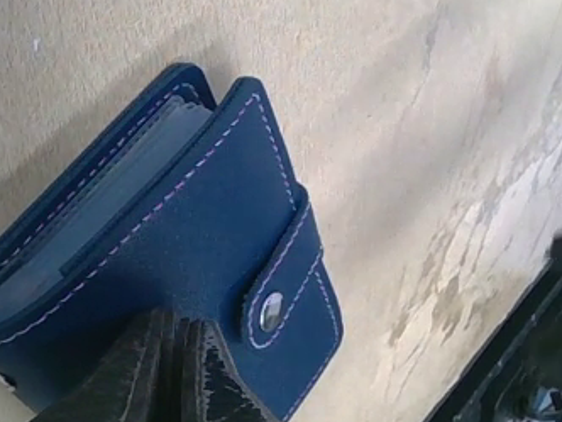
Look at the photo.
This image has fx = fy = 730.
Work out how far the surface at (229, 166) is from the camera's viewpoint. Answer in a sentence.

As far as I can tell, the surface at (229, 166) is 14.5 cm from the camera.

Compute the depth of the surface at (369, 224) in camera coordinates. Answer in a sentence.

From where the picture was taken, the surface at (369, 224) is about 25.6 cm away.

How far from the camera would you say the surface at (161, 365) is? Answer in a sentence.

Along the camera's viewing axis, the surface at (161, 365) is 11.5 cm out.

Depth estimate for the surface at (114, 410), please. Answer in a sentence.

As far as I can tell, the surface at (114, 410) is 9.0 cm from the camera.

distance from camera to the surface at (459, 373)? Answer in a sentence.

The z-distance from the camera to the surface at (459, 373) is 42.6 cm.

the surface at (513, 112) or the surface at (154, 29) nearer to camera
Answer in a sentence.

When the surface at (513, 112) and the surface at (154, 29) are compared by distance to the camera, the closer is the surface at (154, 29).

